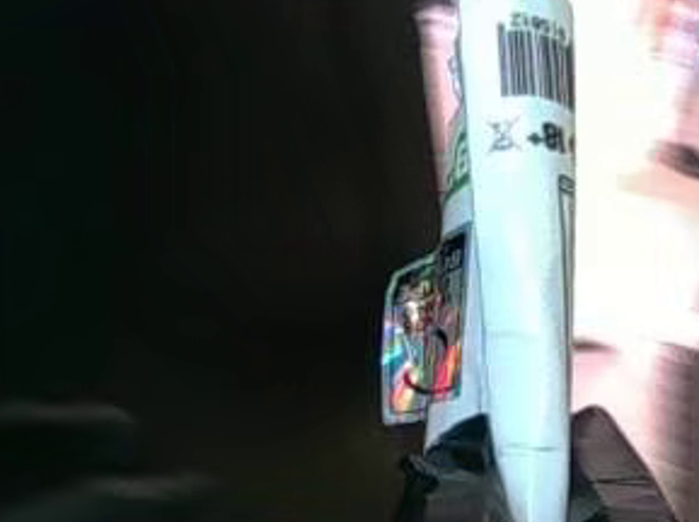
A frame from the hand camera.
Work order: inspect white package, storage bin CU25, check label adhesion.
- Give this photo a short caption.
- A white package with a shimmering label stands out against deep shadow.
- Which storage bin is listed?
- Bin CU25
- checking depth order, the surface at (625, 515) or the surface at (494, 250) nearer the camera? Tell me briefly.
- The surface at (625, 515) sits closer.
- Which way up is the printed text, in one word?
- Inverted
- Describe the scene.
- A white, tube-like package stands between dark gripper parts at the bottom of the view, with a shiny, colourful label sticking out from its side. The left of the photo is very dark, while the background on the right is bright and washed out.
